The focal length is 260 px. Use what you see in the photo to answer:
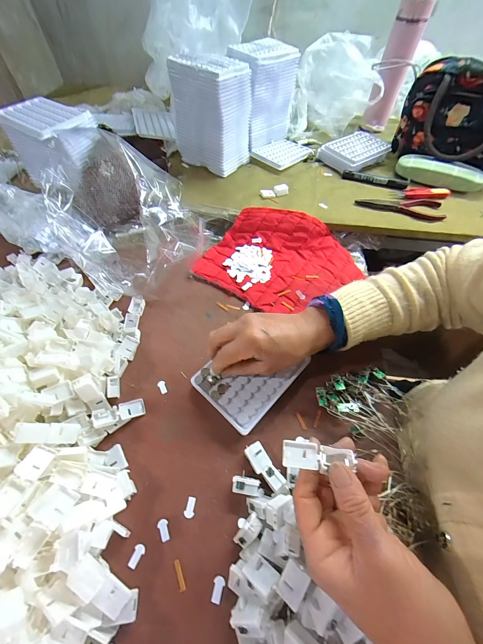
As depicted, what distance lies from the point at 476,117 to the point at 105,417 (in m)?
0.797

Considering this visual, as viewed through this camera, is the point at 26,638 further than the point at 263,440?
No

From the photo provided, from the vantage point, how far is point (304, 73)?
1.994 ft

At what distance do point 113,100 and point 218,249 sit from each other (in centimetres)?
61.2

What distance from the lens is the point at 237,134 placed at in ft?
1.731

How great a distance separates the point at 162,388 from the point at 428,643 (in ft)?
0.960

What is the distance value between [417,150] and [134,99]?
0.716 metres

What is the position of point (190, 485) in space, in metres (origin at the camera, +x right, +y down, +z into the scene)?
(-0.054, 0.174, 0.275)

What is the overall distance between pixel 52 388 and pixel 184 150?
53.8 centimetres

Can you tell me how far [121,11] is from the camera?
690mm

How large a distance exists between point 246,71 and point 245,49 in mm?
83

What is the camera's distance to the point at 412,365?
0.984 meters

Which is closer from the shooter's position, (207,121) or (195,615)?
(195,615)

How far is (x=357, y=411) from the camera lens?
0.287 meters

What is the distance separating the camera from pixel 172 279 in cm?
42.3

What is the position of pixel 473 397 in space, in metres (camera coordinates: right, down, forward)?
(0.204, 0.067, 0.227)

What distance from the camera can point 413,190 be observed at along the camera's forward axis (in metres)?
0.517

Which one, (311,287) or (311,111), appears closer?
(311,287)

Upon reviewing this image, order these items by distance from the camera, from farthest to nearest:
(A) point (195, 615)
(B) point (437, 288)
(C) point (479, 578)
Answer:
(B) point (437, 288) → (A) point (195, 615) → (C) point (479, 578)

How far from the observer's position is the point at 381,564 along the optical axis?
154 millimetres

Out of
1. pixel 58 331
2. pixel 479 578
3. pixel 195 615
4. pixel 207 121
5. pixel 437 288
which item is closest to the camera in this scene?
pixel 479 578

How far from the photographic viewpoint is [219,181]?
21.12 inches

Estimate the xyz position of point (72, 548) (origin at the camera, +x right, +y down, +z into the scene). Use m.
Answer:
(-0.131, 0.176, 0.201)
